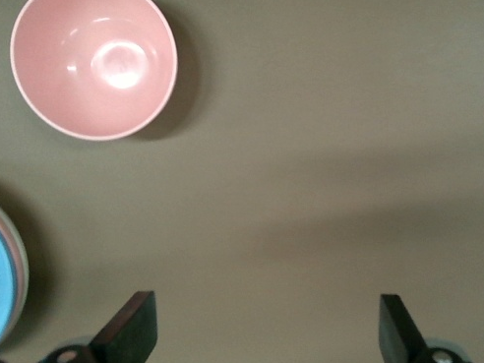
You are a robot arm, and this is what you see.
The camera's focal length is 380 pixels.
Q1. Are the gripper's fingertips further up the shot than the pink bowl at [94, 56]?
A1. No.

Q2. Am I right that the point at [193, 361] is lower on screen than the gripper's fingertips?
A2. Yes.

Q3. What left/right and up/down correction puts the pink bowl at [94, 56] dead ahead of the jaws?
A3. 0.176 m left, 0.138 m up.

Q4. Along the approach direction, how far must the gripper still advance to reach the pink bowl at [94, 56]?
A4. 0.209 m.

